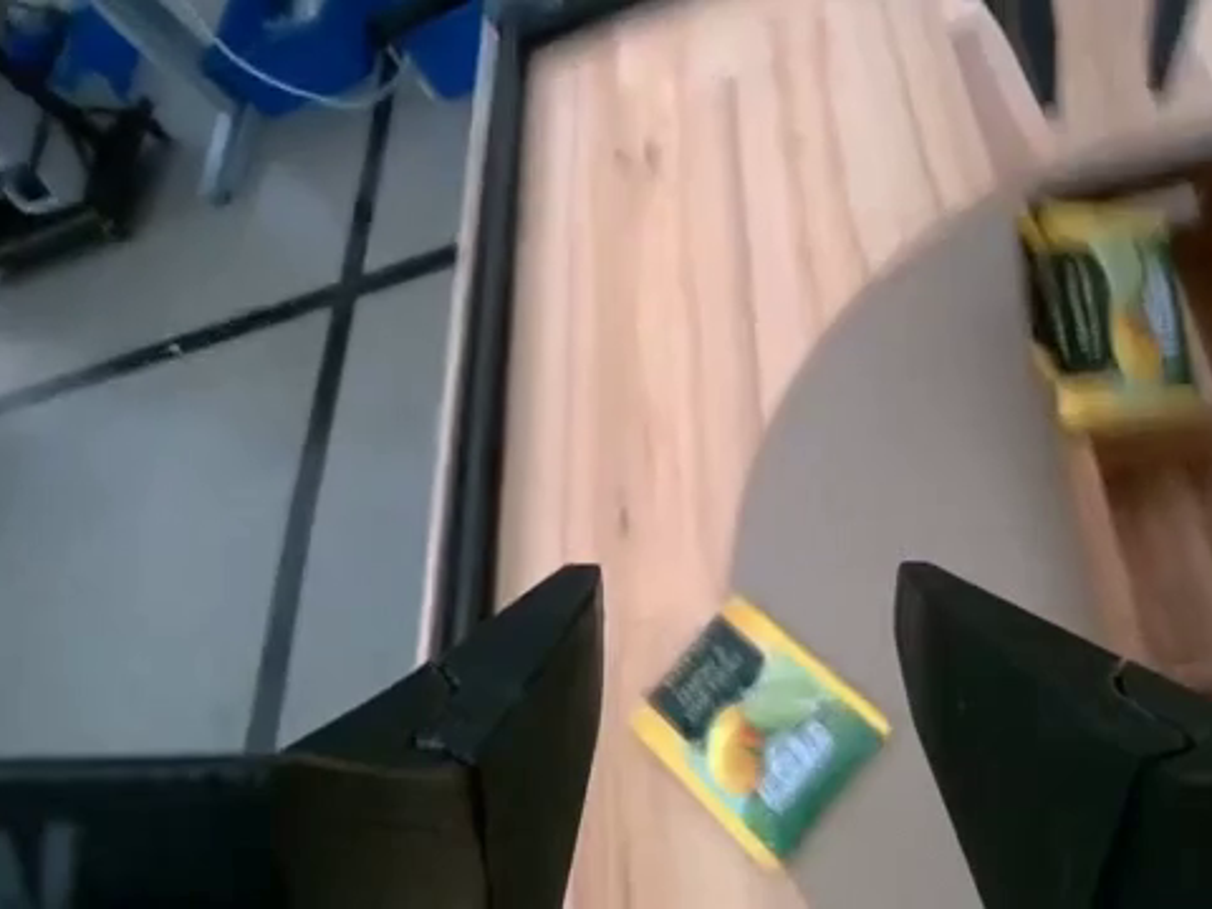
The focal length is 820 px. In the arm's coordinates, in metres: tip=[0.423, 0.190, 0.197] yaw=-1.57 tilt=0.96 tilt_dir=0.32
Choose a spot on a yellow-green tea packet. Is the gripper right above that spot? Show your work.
Yellow-green tea packet: pixel (761, 733)
Where the gripper would land: (971, 808)
Gap right in the image ≈ -0.067 m
Gap up in the image ≈ 0.028 m
Image right, in the arm's axes = (cos(yaw), sin(yaw)) = (cos(-1.57), sin(-1.57)) = (0.001, -1.000)
Image up, in the arm's axes = (-sin(yaw), cos(yaw)) = (1.000, 0.001)
Move = gap right × image right + gap up × image up = -0.067 × (0.001, -1.000) + 0.028 × (1.000, 0.001) = (0.028, 0.067) m
New position = tip + move = (0.423, 0.190) + (0.028, 0.067) = (0.451, 0.257) m
Distance to move = √(0.028² + 0.067²) = 0.073 m
Lined up (within 0.02 m)? 0.073 ≥ 0.02, so no
